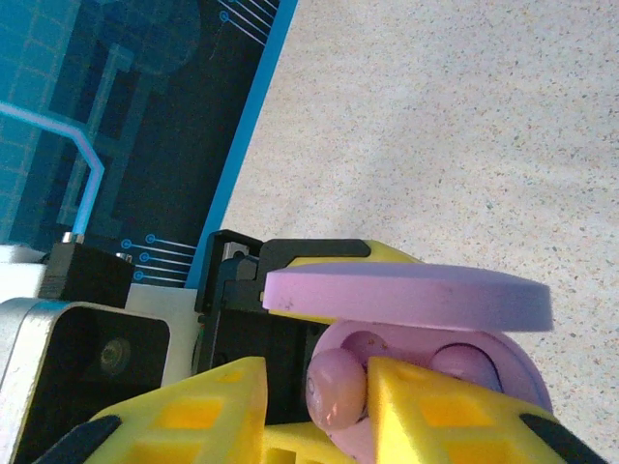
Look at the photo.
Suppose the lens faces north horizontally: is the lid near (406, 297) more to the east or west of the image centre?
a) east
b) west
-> a
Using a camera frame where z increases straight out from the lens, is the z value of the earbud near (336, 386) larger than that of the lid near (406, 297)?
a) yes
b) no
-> a
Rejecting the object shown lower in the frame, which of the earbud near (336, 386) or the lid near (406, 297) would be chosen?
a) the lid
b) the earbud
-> a
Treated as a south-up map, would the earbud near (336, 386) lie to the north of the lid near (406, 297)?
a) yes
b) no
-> a
